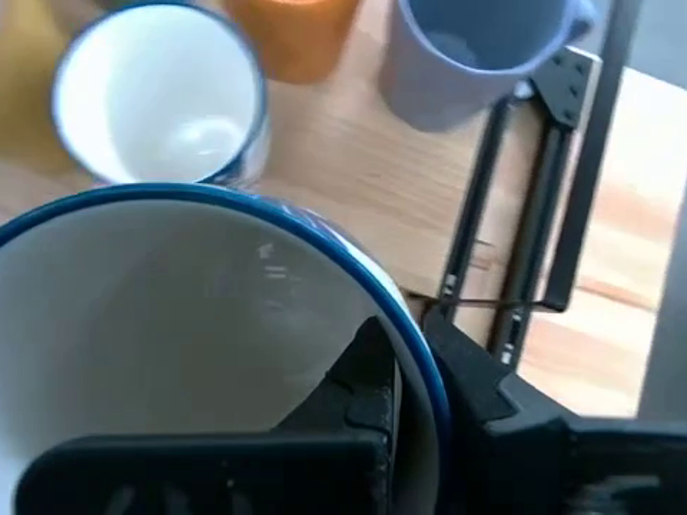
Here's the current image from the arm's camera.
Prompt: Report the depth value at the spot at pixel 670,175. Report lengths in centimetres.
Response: Approx. 37.5cm.

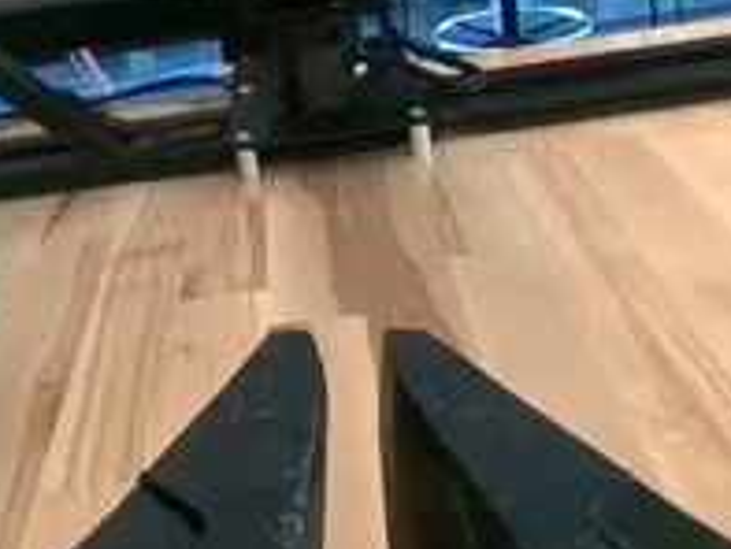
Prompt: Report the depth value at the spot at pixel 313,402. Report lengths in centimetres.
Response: Approx. 8.9cm.

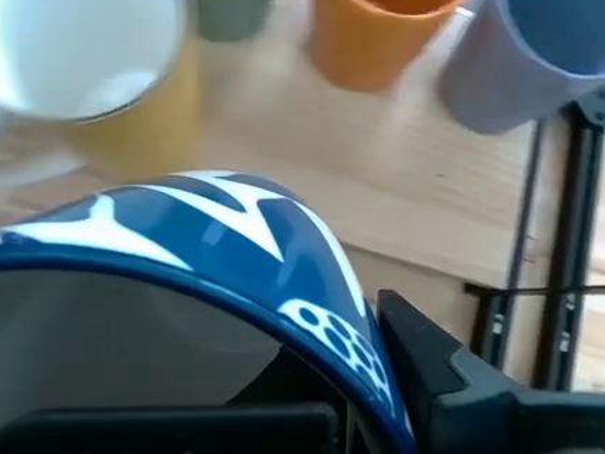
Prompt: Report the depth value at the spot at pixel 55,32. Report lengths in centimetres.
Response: Approx. 19.0cm.

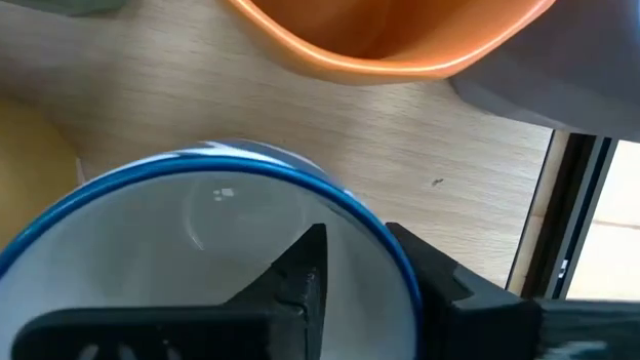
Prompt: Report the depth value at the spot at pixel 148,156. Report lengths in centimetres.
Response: Approx. 15.3cm.

